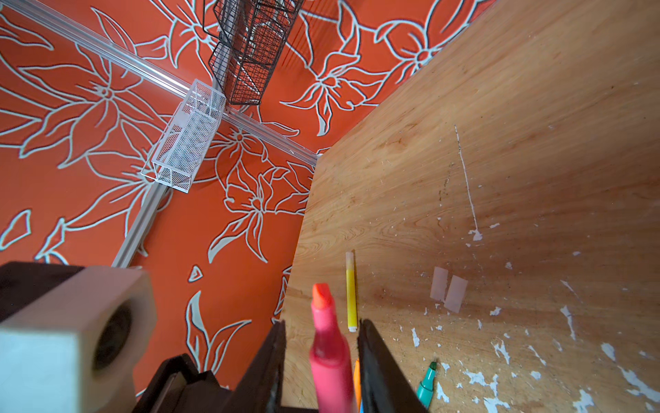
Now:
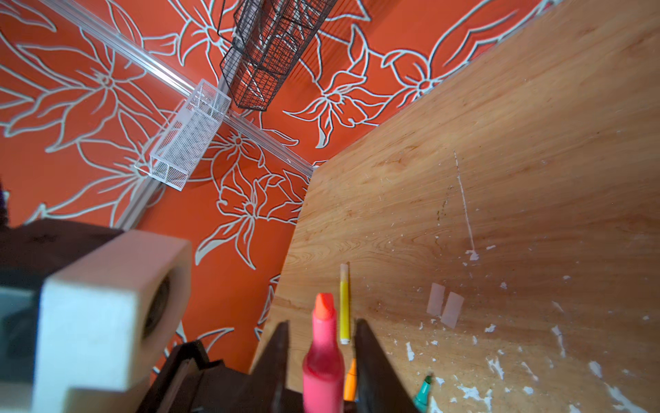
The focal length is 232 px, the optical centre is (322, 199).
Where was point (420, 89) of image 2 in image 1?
[418, 61]
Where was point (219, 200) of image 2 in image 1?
[226, 198]
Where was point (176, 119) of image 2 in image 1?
[173, 123]
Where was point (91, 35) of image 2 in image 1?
[86, 49]
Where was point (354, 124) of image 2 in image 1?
[353, 107]
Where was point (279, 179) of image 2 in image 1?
[283, 171]
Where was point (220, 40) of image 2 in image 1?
[207, 37]
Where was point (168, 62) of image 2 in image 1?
[162, 66]
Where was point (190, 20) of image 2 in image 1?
[176, 20]
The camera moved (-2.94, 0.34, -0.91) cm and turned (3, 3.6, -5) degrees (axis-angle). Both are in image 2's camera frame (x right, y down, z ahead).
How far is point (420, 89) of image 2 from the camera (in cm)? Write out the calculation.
Match in image 1: (418, 61)
Lens distortion: small, but non-square pixels can throw off triangulation
Depth: about 55.4 cm
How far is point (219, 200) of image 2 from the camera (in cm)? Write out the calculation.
Match in image 1: (226, 198)
Lens distortion: small
Without the rotation = (226, 198) rotated by (-3, -3.6, 5) degrees = (208, 201)
Shift in x = 208 - 219 = -11 px
Pixels from centre = 208 - 322 = -114 px
Depth = (focal length * move right - pixels from centre * move ahead) / shift = (232 * (-2.94) - (-114) * (-0.91)) / (-11) = (-682.08 - 103.74) / (-11) = -785.82 / (-11) = 71.4 cm
